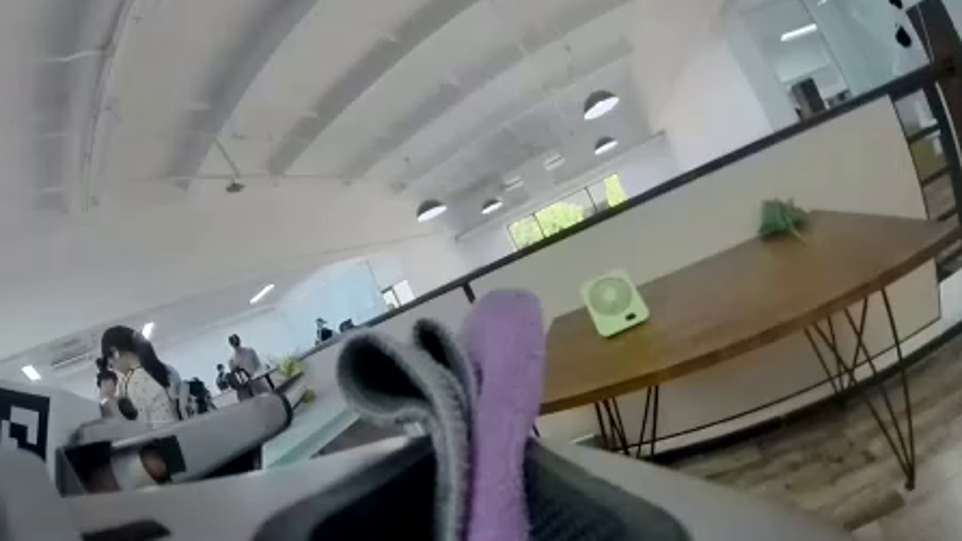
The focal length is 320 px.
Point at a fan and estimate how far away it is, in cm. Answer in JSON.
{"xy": [613, 298], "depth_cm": 80.4}
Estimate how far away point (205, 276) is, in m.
3.453
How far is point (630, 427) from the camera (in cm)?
117.7
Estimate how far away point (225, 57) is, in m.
2.185
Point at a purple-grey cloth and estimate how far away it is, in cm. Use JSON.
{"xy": [497, 455], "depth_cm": 8.8}
